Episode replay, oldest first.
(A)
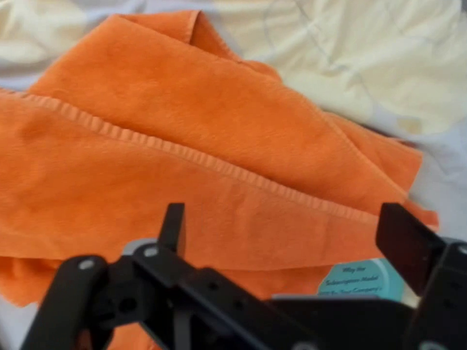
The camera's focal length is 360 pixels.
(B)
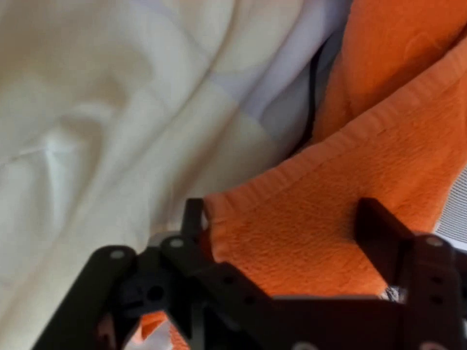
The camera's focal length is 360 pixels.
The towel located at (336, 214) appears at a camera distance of 167 mm.
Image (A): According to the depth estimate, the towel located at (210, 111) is 358 mm from the camera.
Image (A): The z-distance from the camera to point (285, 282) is 422 mm.
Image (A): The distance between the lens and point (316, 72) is 419 mm.
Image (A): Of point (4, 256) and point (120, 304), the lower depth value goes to point (120, 304).
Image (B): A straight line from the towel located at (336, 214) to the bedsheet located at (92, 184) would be 107 mm long.
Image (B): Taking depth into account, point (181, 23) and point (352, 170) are 99 mm apart.
